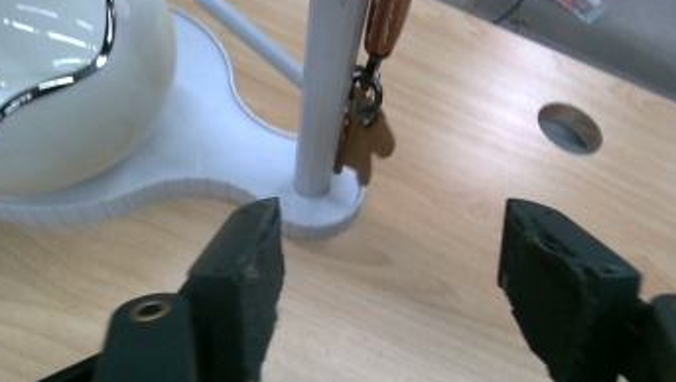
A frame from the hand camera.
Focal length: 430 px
Quick one: depth of the brown key fob at (365, 142)?
approx. 192 mm

Is point (403, 44) out past 100 mm from the camera? Write 1 for yes and 0 for no.
1

Along the viewing direction, how far away is the post at (330, 79)?
approx. 165 mm

